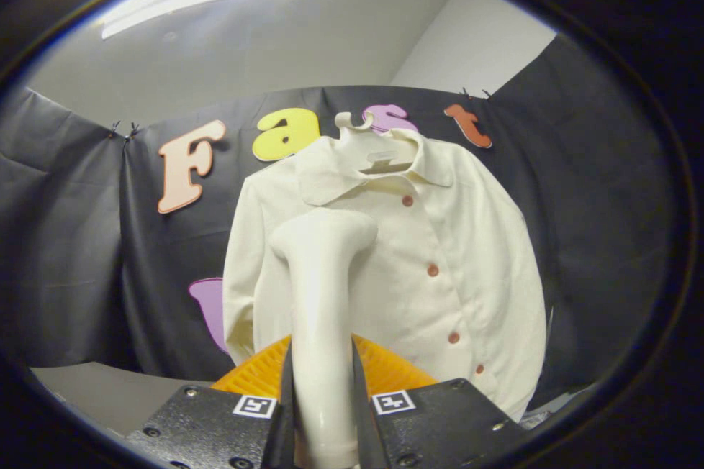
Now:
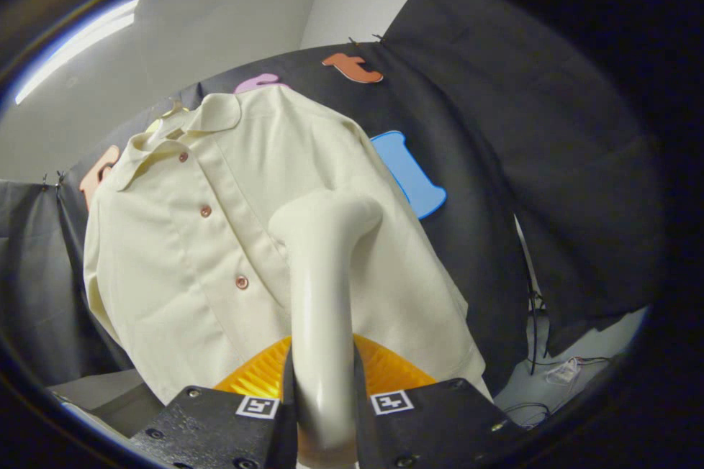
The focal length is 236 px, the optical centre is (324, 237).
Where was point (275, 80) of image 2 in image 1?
[403, 116]
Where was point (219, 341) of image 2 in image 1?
hidden
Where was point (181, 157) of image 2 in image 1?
[408, 200]
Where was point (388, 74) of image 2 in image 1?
[494, 140]
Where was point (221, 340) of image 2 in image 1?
hidden
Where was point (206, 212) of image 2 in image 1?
[438, 269]
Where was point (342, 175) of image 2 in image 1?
[518, 262]
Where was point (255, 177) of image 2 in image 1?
[472, 247]
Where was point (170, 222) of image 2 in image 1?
[400, 268]
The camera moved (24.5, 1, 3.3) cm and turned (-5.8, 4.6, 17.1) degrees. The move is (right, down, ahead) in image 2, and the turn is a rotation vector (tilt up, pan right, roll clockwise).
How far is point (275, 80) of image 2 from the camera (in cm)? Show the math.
Same point in image 1: (403, 116)
Lens distortion: too large to triangulate
Depth ~ 68.7 cm
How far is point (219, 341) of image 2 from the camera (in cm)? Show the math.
Same point in image 1: hidden, so can't triangulate
Depth ~ 20.1 cm
